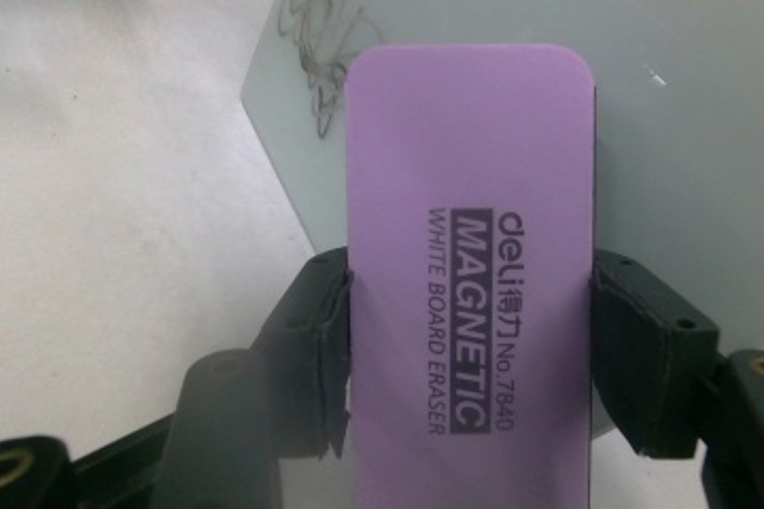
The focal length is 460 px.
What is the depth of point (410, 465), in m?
0.080
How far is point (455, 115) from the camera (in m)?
0.080
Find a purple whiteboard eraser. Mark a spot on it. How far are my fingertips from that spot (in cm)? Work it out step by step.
Where the fingertips would meet: at (462, 281), depth ≈ 11.2 cm
Purple whiteboard eraser: at (472, 115), depth ≈ 8.0 cm
Forward = object depth - fingertip depth = 8.0 - 11.2 = -3.2 cm
Right of the fingertips ≈ -0.1 cm
Down from the fingertips ≈ -3.1 cm
Total distance = √(forward² + right² + down²) = √((-3.2)² + (-0.1)² + (-3.1)²) = 4.5 cm
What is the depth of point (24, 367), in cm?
14.9
